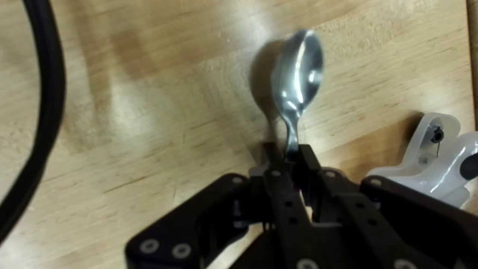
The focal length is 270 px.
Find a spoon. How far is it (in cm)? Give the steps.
Location: (296, 77)
Edges: (271, 86), (311, 99)
Size in pixels = sqrt((311 - 271)^2 + (99 - 86)^2) = 42 px
Real size: about 2.5 cm
Depth = focal length * real size / size in pixels = 270 * 2.5 / 42 = 16.1 cm
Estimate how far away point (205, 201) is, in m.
0.106
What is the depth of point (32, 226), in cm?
14.8
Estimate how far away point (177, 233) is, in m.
0.089
